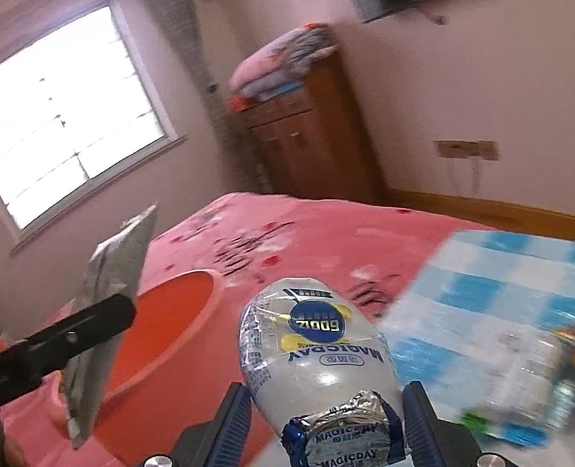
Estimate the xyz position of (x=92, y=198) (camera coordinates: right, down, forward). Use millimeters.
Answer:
(-1418, -301, 2495)

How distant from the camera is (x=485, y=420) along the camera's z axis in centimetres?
21.7

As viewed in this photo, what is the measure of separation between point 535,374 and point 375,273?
470 millimetres

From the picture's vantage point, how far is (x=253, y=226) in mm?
1223

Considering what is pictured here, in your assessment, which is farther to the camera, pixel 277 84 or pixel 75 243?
pixel 75 243

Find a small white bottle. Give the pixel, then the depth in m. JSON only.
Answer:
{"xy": [316, 370], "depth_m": 0.107}

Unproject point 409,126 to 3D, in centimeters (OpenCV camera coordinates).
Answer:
(60.6, -56.5, 182.5)

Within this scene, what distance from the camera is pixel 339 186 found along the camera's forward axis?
2111 millimetres

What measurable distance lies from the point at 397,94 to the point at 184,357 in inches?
71.59

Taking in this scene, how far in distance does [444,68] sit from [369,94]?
54.1 centimetres

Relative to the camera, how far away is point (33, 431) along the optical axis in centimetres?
72.5

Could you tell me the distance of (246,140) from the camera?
278.7 cm

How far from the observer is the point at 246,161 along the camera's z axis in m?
2.881

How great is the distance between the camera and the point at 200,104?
2.755 m

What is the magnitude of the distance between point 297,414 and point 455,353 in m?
0.262

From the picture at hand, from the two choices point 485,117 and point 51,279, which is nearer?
point 485,117

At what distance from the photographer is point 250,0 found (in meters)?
2.300

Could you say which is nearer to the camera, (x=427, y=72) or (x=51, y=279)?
(x=427, y=72)
